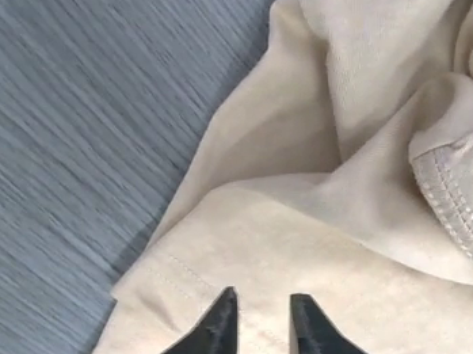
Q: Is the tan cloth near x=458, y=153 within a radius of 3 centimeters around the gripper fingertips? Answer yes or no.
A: No.
